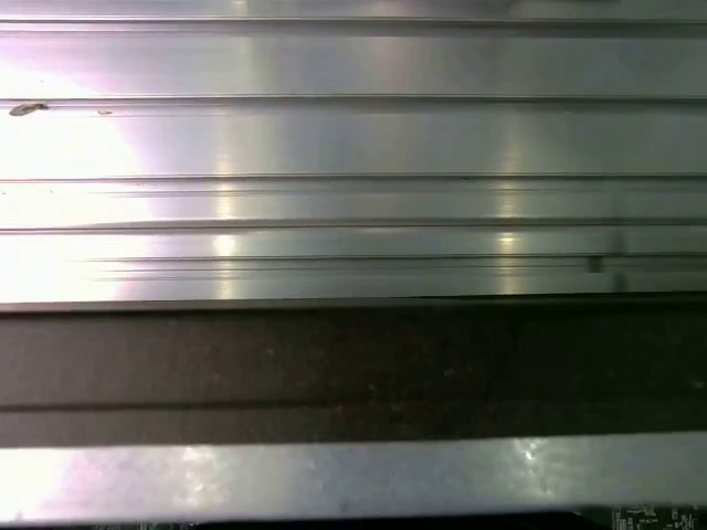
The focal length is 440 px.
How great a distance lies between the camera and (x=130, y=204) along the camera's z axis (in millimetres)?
227

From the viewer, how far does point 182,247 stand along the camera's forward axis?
9.24 inches

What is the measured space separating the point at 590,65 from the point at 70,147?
269 mm

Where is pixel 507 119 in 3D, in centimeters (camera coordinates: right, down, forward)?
(8.0, -7.8, 22.5)

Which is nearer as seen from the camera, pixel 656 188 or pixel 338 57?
pixel 338 57

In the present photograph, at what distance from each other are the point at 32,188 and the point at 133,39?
0.09m

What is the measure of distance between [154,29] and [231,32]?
0.124 feet

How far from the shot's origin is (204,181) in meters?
0.23

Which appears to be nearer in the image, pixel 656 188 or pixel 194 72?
pixel 194 72

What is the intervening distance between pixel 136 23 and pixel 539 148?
212 mm

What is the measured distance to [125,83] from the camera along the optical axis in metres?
0.22

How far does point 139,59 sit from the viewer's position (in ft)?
0.71

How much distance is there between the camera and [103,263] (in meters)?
0.23

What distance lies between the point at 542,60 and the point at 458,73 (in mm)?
43

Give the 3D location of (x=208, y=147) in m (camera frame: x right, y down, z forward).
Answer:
(-0.075, -0.063, 0.223)

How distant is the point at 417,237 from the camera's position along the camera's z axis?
0.24 m

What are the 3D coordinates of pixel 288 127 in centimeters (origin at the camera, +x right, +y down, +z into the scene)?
(-3.3, -7.4, 22.3)

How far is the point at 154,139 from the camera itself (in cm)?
22.1

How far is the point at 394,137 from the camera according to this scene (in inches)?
8.88

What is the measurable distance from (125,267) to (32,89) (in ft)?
0.32
